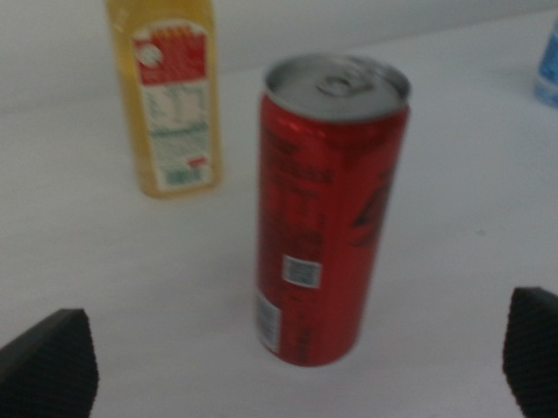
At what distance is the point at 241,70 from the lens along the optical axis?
0.597 m

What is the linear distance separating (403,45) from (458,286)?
0.360 metres

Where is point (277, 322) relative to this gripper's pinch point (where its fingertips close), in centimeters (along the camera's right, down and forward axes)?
(-0.4, 2.5, 14.0)

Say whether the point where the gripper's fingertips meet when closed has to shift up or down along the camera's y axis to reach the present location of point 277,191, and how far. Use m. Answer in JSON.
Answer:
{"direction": "up", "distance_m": 0.038}

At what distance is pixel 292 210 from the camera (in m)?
0.206

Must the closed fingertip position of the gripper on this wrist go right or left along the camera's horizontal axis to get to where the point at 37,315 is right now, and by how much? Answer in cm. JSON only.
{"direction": "left", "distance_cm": 14.0}

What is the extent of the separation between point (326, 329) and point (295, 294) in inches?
1.09

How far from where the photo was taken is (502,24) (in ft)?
2.038

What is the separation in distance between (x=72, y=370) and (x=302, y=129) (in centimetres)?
10.7

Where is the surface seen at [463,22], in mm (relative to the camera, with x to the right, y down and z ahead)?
(236, -240, 680)

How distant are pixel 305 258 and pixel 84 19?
0.389 meters

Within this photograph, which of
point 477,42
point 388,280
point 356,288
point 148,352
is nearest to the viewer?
point 356,288

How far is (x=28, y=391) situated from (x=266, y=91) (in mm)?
128

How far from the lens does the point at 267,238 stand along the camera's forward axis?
230 millimetres

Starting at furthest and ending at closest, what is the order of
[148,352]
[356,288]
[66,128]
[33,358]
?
[66,128] > [148,352] > [356,288] > [33,358]

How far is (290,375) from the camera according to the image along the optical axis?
0.886 feet

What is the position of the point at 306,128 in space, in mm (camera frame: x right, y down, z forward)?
(9, -28, 181)

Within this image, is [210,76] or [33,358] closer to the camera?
[33,358]

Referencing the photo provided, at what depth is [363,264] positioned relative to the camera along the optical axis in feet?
0.761

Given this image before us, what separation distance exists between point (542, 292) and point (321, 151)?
91mm

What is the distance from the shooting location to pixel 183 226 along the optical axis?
35.6cm

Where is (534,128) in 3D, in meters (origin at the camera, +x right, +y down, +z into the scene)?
(0.214, -0.068, 0.446)

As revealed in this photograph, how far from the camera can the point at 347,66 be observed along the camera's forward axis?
206mm

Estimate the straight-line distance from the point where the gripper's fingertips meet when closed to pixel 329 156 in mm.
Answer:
83

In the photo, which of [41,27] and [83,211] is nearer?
[83,211]

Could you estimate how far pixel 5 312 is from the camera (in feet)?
0.984

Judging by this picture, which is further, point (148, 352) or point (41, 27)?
point (41, 27)
